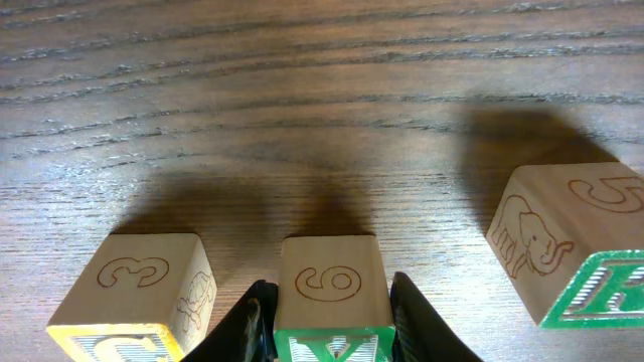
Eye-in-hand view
- How far is point (343, 245) from where the picture was taken?
- Approximately 3.8 inches.
- Please compute the straight-line distance between point (552, 18) and point (343, 245).
- Approximately 2.9 inches.
- How far is it from point (434, 338) over to point (175, 120)?
- Approximately 2.9 inches.
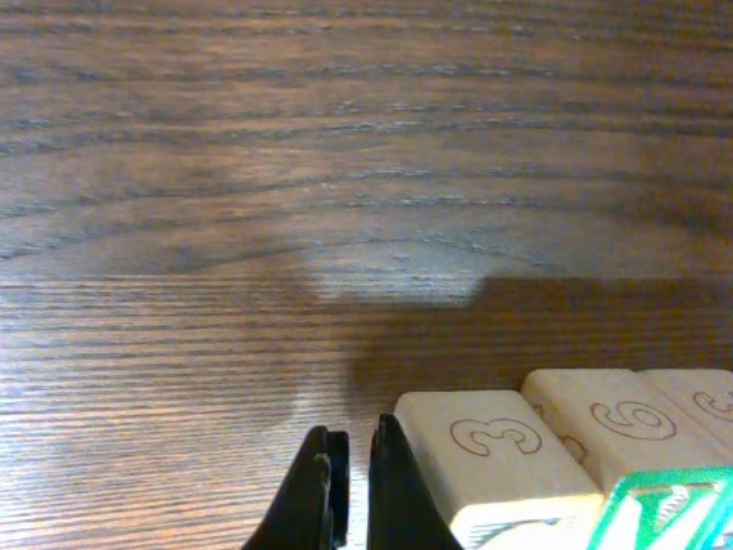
- How far is point (392, 129) from where the picture was taken?
- Approximately 3.3 inches.
- Please compute the straight-line distance between point (451, 441) and point (392, 129).
- Approximately 2.2 inches.
- How far is it from point (699, 309) over to point (39, 145)?
- Approximately 5.4 inches.
